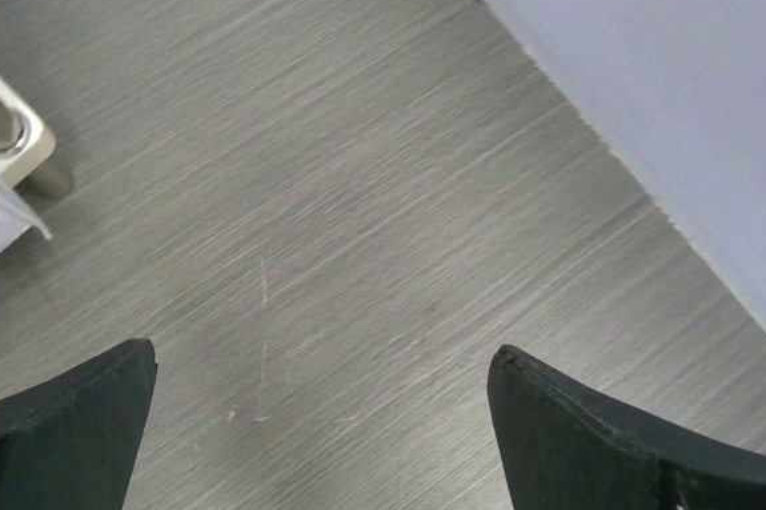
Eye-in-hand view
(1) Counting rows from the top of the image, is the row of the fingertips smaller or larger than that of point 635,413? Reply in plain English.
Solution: The row number is smaller for the fingertips.
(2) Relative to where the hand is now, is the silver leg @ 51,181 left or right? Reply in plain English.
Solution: Horizontally, the silver leg @ 51,181 is offset from the gripper to the left.
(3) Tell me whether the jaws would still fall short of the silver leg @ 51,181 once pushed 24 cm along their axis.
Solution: nope
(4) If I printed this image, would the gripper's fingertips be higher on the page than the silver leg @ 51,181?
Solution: Nope.
